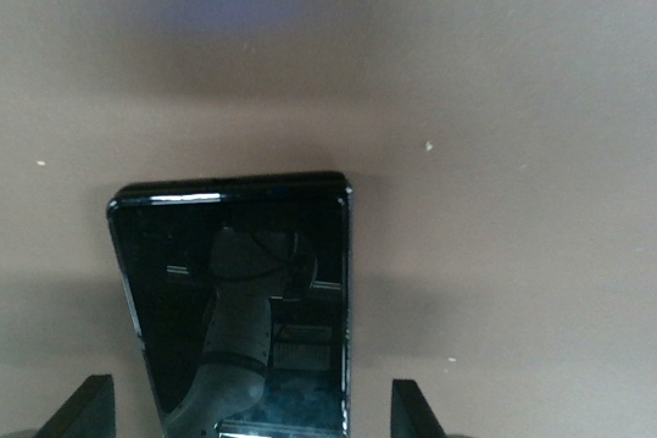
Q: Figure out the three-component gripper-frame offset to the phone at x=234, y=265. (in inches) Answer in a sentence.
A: In the tool frame, the phone at x=234, y=265 is offset from the fingertips by 0.2 inches to the left, 1.9 inches up and 0.6 inches back.
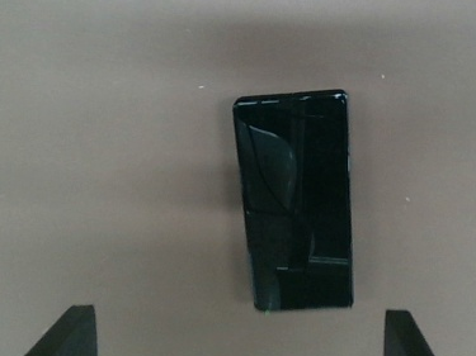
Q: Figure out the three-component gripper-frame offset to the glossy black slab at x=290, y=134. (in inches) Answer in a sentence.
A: In the tool frame, the glossy black slab at x=290, y=134 is offset from the fingertips by 0.8 inches to the right, 1.9 inches up and 5.9 inches forward.
